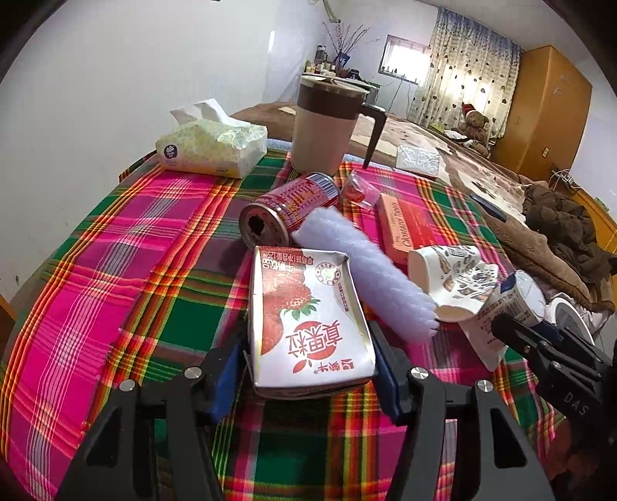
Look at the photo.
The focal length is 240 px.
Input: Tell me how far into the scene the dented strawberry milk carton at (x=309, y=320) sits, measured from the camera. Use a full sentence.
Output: Relative to the camera, the dented strawberry milk carton at (x=309, y=320) sits at a depth of 98 millimeters.
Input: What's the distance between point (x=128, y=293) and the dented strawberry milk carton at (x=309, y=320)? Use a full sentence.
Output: The distance separating point (x=128, y=293) and the dented strawberry milk carton at (x=309, y=320) is roughly 137 millimeters.
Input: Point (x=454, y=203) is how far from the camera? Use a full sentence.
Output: The distance between the lens and point (x=454, y=203) is 335 millimeters.
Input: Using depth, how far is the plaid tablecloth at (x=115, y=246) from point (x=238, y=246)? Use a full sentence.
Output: The actual distance between the plaid tablecloth at (x=115, y=246) and point (x=238, y=246) is close to 119 millimeters.
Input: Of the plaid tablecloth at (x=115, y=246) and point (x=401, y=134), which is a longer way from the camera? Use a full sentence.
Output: Between point (x=401, y=134) and the plaid tablecloth at (x=115, y=246), the one that lies farther from the camera is point (x=401, y=134).
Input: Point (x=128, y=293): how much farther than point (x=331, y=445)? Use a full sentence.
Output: In this image, point (x=128, y=293) is behind point (x=331, y=445) by roughly 38 millimeters.
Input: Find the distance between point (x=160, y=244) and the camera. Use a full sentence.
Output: Relative to the camera, point (x=160, y=244) sits at a depth of 176 millimeters.
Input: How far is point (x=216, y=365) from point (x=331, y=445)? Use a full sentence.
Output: The segment joining point (x=216, y=365) and point (x=331, y=445) has a length of 79 millimeters.
